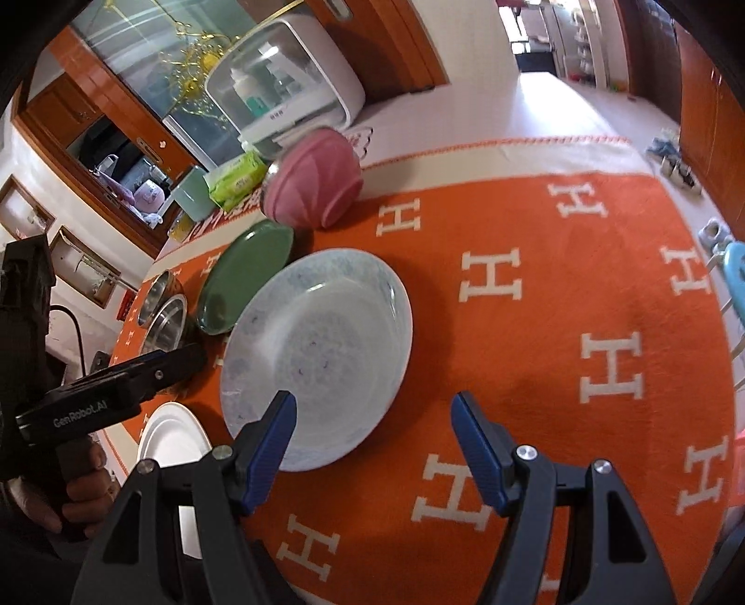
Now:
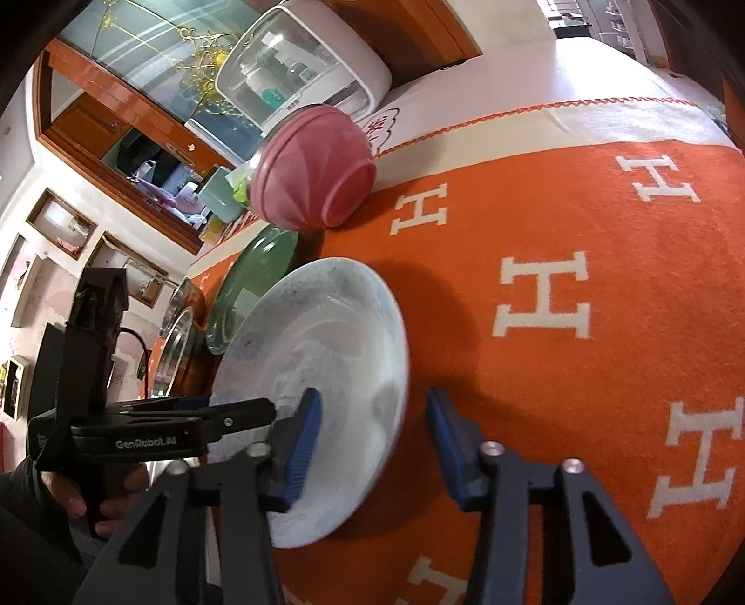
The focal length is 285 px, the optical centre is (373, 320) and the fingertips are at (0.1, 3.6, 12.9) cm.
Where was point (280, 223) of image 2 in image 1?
[286, 222]
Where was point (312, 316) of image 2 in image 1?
[317, 296]
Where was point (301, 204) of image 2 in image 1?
[309, 208]
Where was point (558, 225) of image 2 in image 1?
[502, 231]
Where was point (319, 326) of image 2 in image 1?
[323, 303]
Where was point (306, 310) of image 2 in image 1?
[310, 291]
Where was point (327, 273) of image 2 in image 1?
[332, 261]
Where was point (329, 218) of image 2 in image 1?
[326, 220]
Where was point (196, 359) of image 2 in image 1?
[187, 341]
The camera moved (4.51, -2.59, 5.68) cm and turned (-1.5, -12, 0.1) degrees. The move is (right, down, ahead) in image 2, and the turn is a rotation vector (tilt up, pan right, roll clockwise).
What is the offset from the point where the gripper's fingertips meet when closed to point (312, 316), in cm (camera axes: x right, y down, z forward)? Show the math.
Same point in image 1: (317, 296)
Lens distortion: small
Without the rotation = (317, 296) rotated by (1.5, 12, -0.1) degrees = (377, 289)
Disparity in x = 377 - 312 = 65 px
Pixels from centre = 377 - 373 = 4 px
Depth = (focal length × move right - pixels from centre × move ahead) / disparity = (285 × 4.51 - 4 × 5.68) / 65 = (1285.35 - 22.72) / 65 = 1262.63 / 65 = 19.4 cm
Right of the camera = (x - centre x) × depth / focal length = (312 - 373) × 19.4 / 285 = -4.2 cm
Down from the camera = (y - centre y) × depth / focal length = (316 - 320) × 19.4 / 285 = -0.3 cm
From the fingertips = (right, down, depth) - fingertips = (-4.2, -0.3, 19.4) - (0.1, 3.6, 12.9) = (-4.3, -3.9, 6.5) cm
Would the fingertips close on that exact spot? no
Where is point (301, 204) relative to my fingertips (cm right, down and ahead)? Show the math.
Same point in image 1: (309, 208)
Lens distortion: small
Without the rotation = (309, 208) rotated by (1.5, 12, -0.1) degrees = (369, 202)
Disparity in x = 369 - 301 = 68 px
Pixels from centre = 369 - 373 = -4 px
Depth = (focal length × move right - pixels from centre × move ahead) / disparity = (285 × 4.51 - (-4) × 5.68) / 68 = (1285.35 - (-22.72)) / 68 = 1308.07 / 68 = 19.2 cm
Right of the camera ≈ -5.3 cm
Down from the camera ≈ -8.6 cm
From the fingertips = (right, down, depth) - fingertips = (-5.3, -8.6, 19.2) - (0.1, 3.6, 12.9) = (-5.4, -12.2, 6.3) cm
Would the fingertips close on that exact spot? no
